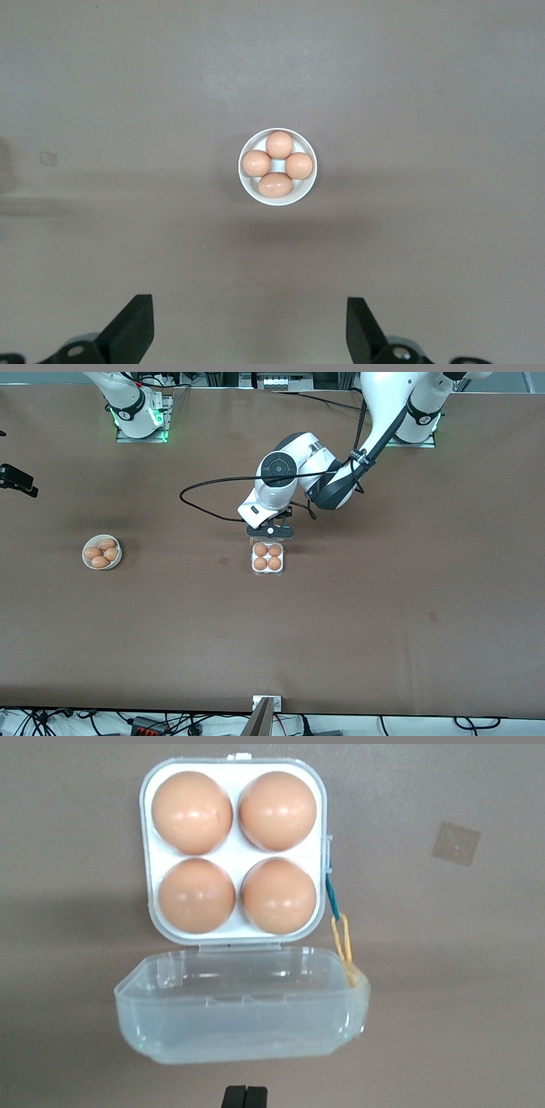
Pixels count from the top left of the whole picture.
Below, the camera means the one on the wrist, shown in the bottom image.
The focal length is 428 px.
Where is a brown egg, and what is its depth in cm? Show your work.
Pixel: (191, 811)
Edges: (162, 784), (222, 842)
Size in pixels = √((222 - 162)² + (842 - 784)²) = 83 px
True size ≈ 4.3 cm
Distance from the camera = focal length · true size / size in pixels = 428 · 4.3 / 83 = 22.2 cm
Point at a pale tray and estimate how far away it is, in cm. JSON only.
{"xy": [235, 930], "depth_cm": 24.1}
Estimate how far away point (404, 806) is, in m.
0.274
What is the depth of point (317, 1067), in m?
0.319
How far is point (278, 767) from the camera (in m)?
0.231
